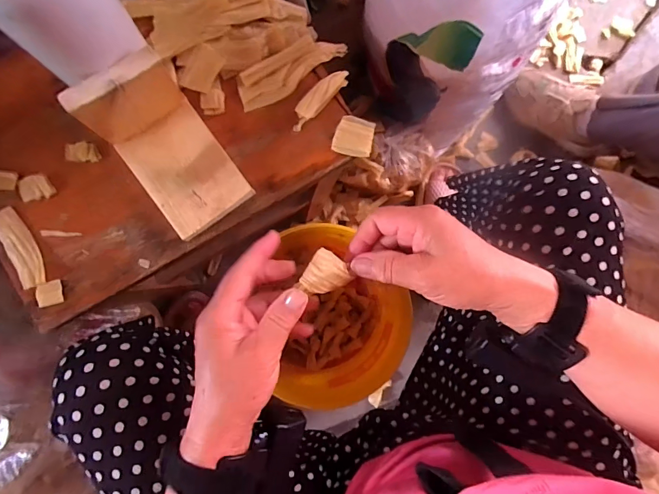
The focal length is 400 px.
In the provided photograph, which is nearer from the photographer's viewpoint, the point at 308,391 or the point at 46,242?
the point at 46,242

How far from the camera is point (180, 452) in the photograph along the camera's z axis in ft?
0.866

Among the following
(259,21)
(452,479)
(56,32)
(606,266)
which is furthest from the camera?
(259,21)

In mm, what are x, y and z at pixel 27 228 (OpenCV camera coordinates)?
(-277, -17, 364)

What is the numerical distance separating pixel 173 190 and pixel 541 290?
305mm

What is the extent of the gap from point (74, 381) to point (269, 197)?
0.225 meters

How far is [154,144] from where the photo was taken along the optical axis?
1.187 ft

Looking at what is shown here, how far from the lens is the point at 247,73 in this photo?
37.6 centimetres

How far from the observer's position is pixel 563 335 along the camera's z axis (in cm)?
26.7

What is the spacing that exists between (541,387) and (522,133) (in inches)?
26.20

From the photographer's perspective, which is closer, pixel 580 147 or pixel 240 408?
pixel 240 408

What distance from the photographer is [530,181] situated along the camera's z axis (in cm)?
37.6

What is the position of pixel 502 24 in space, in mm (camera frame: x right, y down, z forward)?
(194, -250, 445)

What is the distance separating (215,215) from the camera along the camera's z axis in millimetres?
354

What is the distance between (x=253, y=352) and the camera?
266 mm

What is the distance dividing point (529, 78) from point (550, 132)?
0.391ft

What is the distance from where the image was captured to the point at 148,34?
36.7cm

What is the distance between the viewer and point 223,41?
0.368 meters

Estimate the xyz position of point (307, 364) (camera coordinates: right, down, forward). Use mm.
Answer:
(-39, 209, 704)

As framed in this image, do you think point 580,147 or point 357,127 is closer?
point 357,127

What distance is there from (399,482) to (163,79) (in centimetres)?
38.4

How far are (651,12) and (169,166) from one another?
1152 mm

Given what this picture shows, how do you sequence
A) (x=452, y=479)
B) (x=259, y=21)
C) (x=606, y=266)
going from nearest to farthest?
(x=452, y=479) → (x=606, y=266) → (x=259, y=21)
